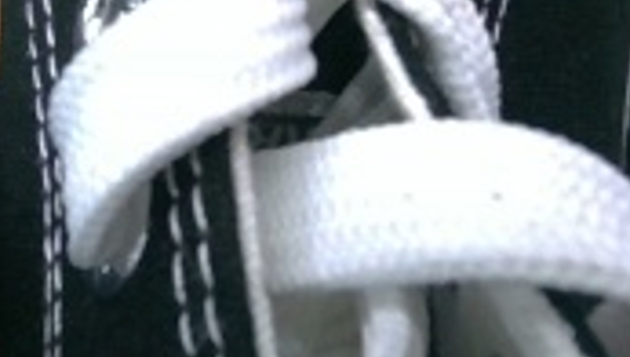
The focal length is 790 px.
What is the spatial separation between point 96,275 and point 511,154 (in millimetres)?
32

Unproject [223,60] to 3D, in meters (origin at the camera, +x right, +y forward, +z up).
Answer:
(-0.006, 0.055, 0.008)

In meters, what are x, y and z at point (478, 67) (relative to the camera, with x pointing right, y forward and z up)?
(0.014, 0.066, 0.009)

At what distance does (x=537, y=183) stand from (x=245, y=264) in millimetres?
22

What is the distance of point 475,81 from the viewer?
2.58 inches

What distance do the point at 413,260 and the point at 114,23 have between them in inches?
1.09

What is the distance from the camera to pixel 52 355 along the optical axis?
0.064 meters

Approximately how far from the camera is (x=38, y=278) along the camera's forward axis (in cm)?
6.6

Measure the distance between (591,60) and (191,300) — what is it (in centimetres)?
4.8

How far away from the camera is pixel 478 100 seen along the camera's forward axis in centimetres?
6.6

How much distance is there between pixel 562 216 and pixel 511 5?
2.5 centimetres

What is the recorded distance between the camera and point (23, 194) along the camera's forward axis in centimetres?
6.7

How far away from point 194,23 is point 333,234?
0.018 m

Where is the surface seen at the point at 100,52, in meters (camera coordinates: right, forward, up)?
(-0.016, 0.057, 0.009)

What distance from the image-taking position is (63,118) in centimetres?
5.9

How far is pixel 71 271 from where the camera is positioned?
61 millimetres

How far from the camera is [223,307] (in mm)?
56

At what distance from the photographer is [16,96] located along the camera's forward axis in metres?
0.066
